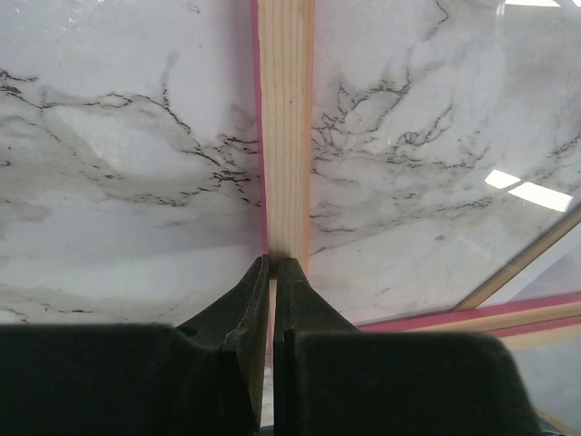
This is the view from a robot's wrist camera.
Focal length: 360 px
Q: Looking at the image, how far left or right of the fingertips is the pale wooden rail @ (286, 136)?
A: 0.004 m right
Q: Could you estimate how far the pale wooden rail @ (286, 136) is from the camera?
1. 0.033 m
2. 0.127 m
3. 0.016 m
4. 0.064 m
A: 2
